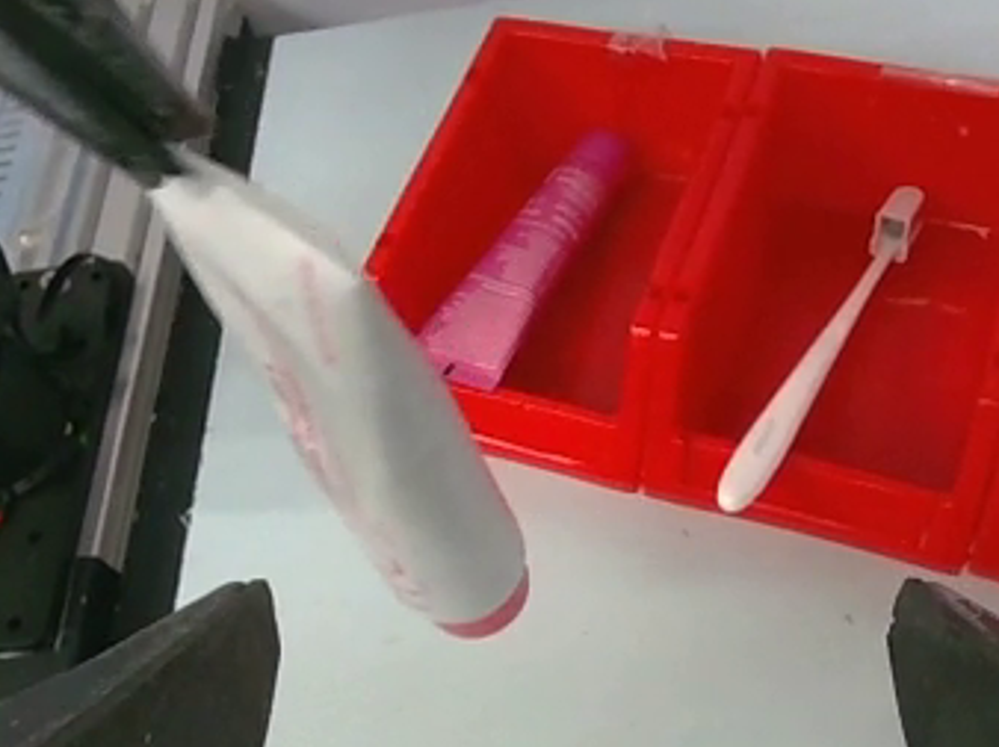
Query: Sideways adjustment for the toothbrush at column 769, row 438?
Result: right: 0.065 metres
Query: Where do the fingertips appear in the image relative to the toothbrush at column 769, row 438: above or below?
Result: below
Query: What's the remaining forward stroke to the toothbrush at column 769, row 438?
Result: 0.189 metres
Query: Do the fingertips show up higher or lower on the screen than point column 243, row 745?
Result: higher
